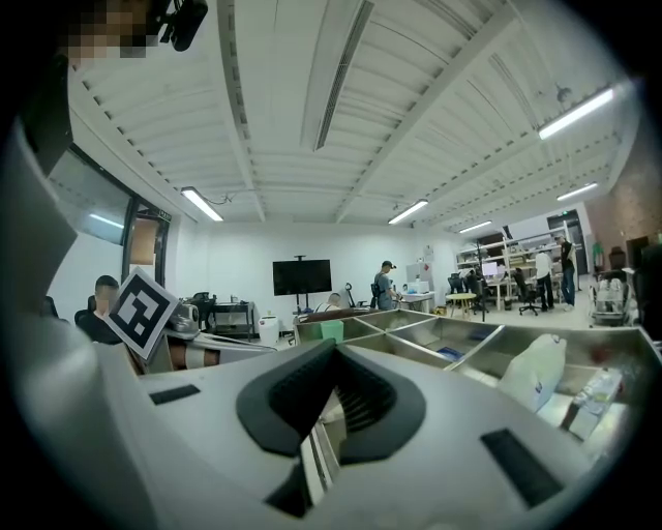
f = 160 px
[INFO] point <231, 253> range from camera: 10.4 feet
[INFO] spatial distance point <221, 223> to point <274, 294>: 7.1 feet
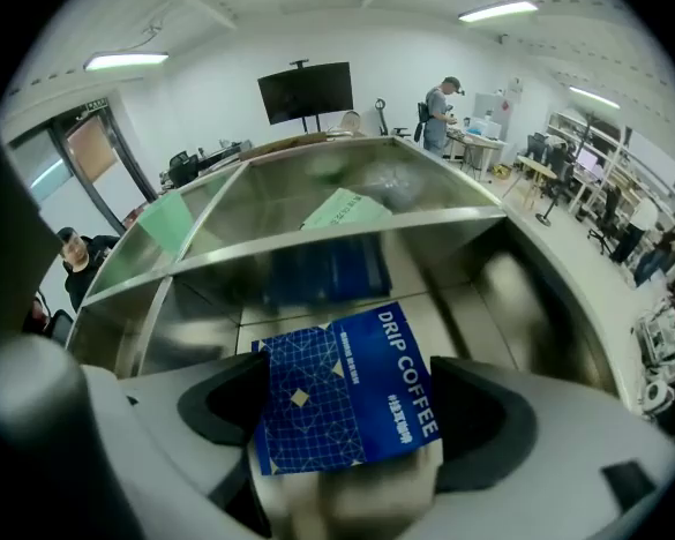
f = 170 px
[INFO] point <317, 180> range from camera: 0.9 feet
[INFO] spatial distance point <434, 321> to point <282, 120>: 10.0 feet
